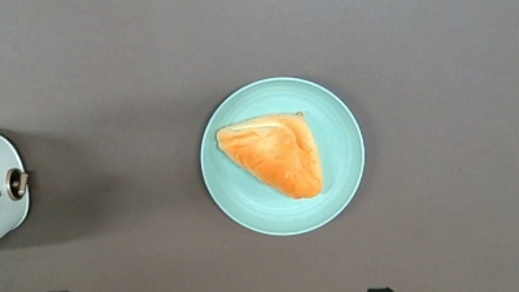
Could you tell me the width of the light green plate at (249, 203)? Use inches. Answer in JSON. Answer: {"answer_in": 8.0}
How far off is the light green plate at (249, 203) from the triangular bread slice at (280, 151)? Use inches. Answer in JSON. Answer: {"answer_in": 3.6}
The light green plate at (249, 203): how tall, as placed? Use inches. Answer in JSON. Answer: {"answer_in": 0.6}
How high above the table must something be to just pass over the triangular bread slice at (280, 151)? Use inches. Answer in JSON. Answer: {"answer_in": 1.6}
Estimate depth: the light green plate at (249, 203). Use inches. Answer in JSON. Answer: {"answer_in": 25.1}
